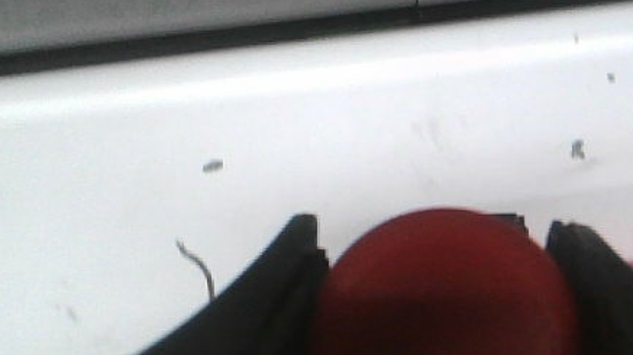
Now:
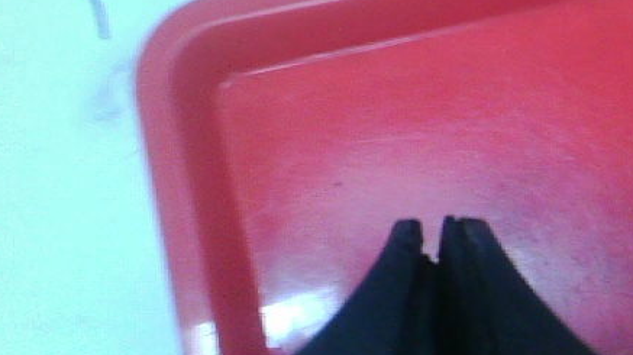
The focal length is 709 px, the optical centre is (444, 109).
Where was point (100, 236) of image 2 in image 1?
out of view
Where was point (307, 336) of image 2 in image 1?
out of view
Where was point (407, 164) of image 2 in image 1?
out of view
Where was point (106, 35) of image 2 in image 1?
hidden
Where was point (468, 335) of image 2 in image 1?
on the gripper
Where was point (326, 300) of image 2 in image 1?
out of view
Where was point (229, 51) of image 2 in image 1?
out of view
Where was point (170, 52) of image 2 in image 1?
out of view
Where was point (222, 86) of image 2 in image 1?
out of view
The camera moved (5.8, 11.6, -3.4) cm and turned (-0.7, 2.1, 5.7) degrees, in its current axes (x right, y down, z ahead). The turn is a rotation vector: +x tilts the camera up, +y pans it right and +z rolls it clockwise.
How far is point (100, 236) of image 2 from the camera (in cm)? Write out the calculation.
Match in image 1: out of view, so can't triangulate
Estimated depth ≈ 28.0 cm
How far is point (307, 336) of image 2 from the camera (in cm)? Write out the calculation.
Match in image 1: out of view, so can't triangulate
Estimated depth ≈ 27.1 cm
